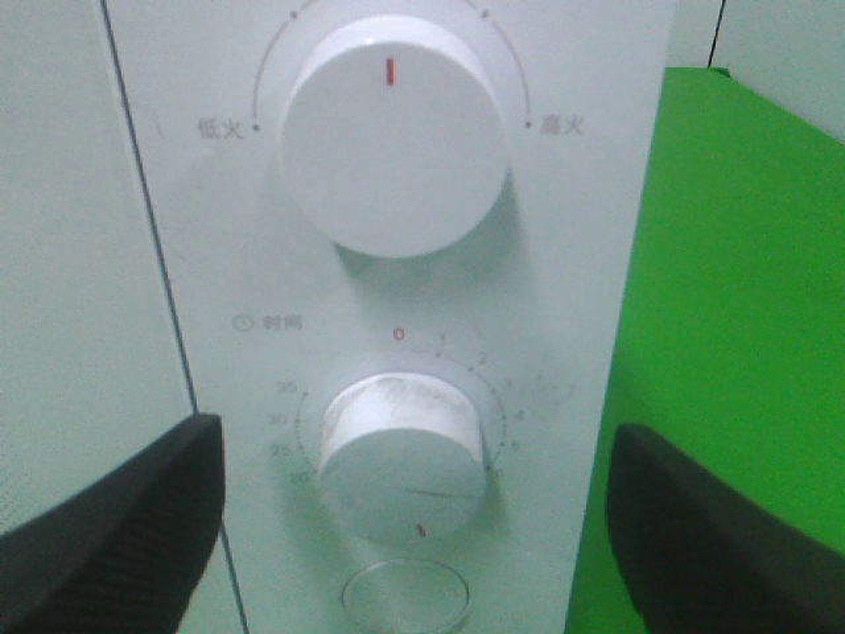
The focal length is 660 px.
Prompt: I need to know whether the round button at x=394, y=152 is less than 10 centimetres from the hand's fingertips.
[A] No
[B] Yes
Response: B

